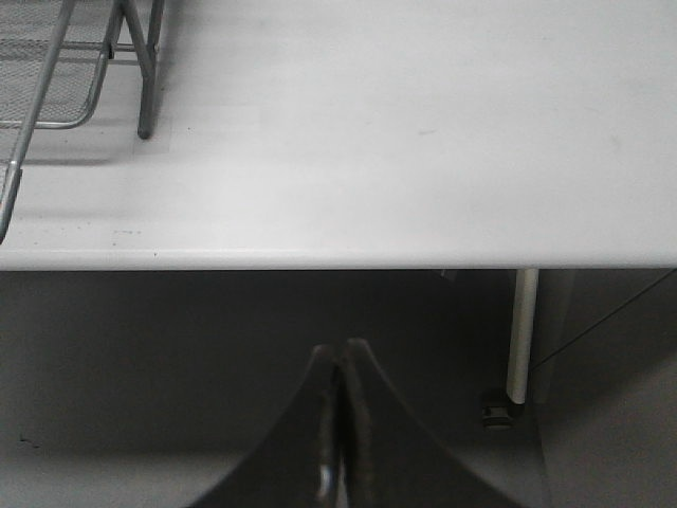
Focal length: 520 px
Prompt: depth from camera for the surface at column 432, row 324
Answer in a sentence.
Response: Relative to the camera, the surface at column 432, row 324 sits at a depth of 45.3 in.

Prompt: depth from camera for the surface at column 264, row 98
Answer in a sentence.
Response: Relative to the camera, the surface at column 264, row 98 sits at a depth of 18.6 in.

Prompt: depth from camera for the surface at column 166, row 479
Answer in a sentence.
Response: Relative to the camera, the surface at column 166, row 479 sits at a depth of 39.0 in.

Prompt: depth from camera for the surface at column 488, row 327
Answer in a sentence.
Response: Relative to the camera, the surface at column 488, row 327 sits at a depth of 45.5 in.

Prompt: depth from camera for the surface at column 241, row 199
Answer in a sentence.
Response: Relative to the camera, the surface at column 241, row 199 sits at a depth of 16.6 in.

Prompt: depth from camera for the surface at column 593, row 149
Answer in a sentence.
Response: Relative to the camera, the surface at column 593, row 149 sits at a depth of 18.2 in.

